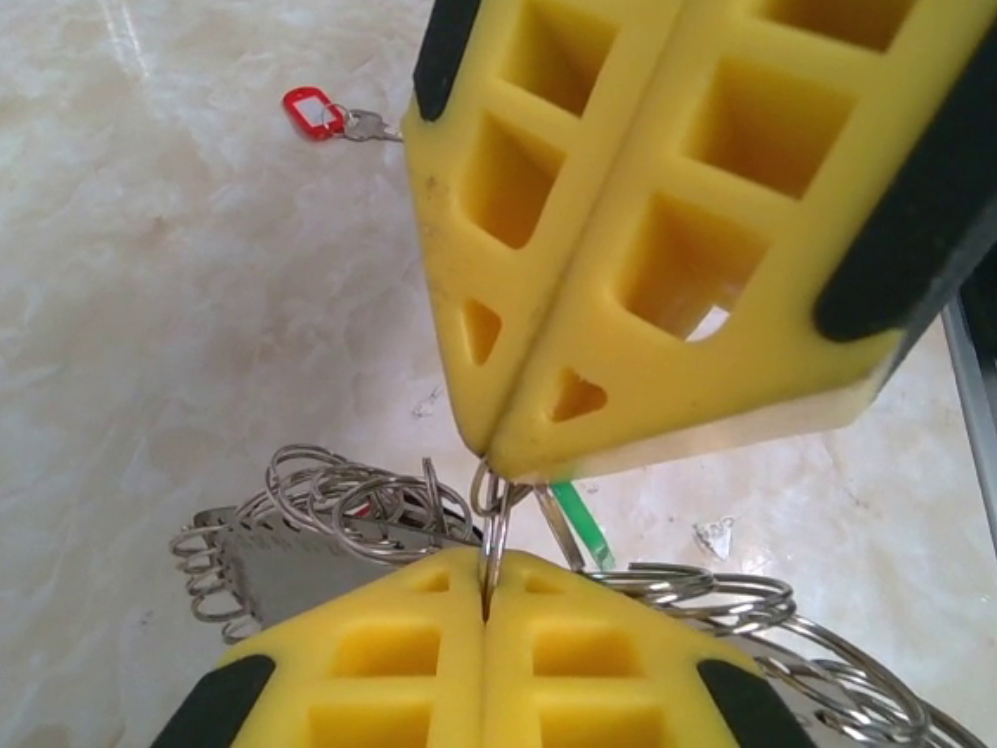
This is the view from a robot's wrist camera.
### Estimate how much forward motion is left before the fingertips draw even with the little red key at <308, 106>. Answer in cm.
31.5 centimeters.

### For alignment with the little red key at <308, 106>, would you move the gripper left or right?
Left.

